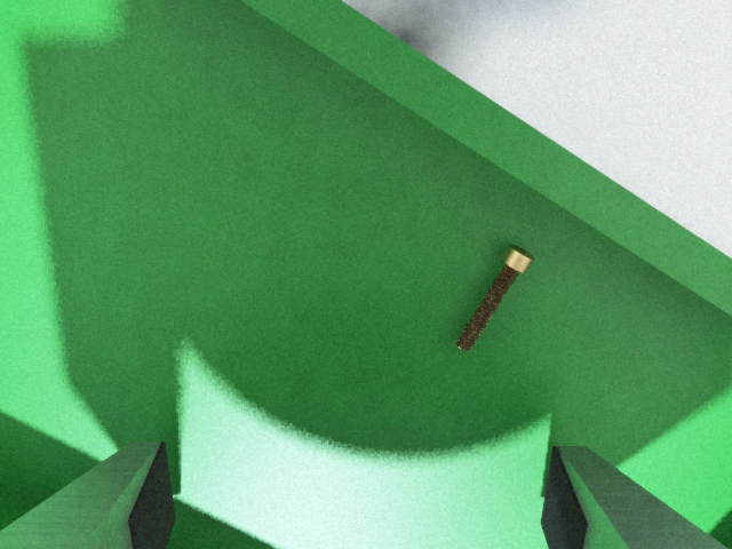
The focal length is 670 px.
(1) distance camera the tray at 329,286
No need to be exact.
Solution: 11 cm.
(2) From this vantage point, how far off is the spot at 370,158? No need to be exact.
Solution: 11 cm.
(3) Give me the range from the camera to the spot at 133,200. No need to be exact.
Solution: 11 cm.
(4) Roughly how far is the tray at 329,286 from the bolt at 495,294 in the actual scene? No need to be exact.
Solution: 3 cm.
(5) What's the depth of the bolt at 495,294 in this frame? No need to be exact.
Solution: 11 cm.
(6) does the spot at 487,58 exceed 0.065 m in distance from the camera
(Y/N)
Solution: Y.
